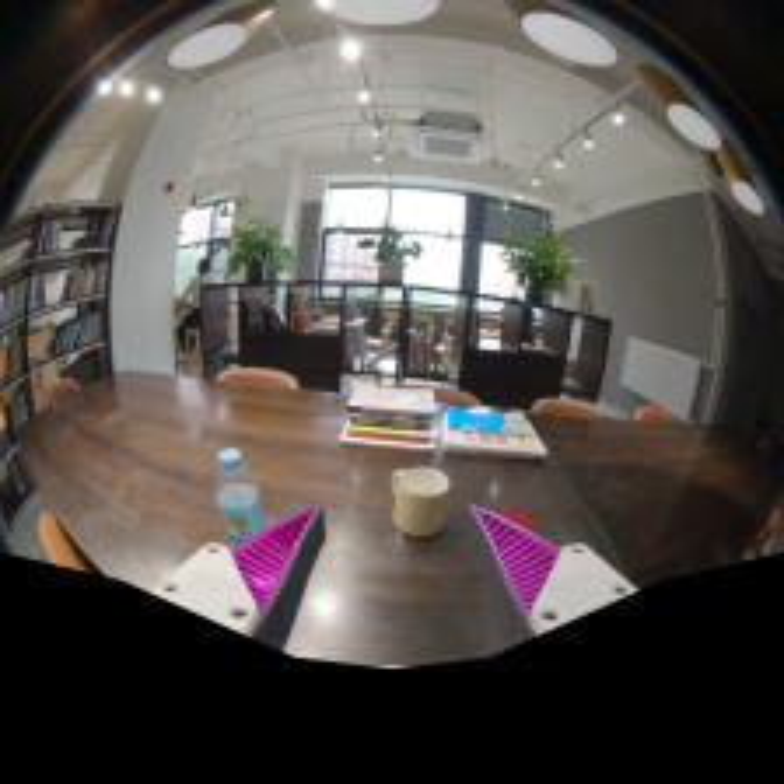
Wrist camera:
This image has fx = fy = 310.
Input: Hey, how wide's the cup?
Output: approximately 83mm
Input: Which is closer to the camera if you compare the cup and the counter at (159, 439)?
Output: the cup
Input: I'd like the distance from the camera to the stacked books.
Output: approximately 830mm
